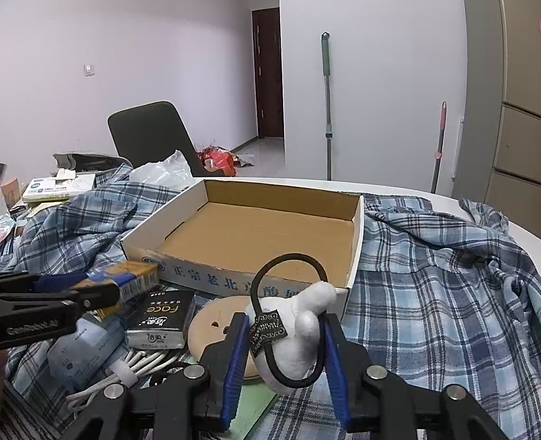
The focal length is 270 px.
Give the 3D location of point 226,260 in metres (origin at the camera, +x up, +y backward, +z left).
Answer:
(-0.045, -0.299, 0.050)

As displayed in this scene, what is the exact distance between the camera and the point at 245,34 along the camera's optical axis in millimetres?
3363

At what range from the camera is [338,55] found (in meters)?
1.160

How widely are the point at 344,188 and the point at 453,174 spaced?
1.131 m

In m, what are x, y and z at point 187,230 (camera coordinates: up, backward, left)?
(-0.013, -0.359, 0.113)

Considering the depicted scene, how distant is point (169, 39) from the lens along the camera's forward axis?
203.3 cm

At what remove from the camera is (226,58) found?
304.2 centimetres

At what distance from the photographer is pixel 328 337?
0.306ft

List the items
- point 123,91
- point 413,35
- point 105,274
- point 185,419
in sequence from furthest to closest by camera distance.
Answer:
point 123,91
point 413,35
point 105,274
point 185,419

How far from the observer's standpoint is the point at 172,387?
6.4 centimetres

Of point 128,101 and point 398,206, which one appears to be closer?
point 398,206

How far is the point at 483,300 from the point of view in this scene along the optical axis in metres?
0.207

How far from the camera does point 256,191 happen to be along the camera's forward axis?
15.43 inches

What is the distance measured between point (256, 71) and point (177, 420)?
14.601 feet

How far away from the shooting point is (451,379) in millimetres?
146

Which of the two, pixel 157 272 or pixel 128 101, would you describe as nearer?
pixel 157 272

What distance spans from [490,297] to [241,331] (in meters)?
0.261

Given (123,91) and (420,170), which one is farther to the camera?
(123,91)

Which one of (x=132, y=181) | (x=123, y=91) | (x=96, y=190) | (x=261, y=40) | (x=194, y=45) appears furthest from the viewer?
(x=261, y=40)

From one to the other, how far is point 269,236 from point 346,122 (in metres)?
1.176

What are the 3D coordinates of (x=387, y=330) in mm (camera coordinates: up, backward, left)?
(-92, -201, -99)

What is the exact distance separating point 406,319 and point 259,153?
345.6 centimetres

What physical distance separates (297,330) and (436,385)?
142mm
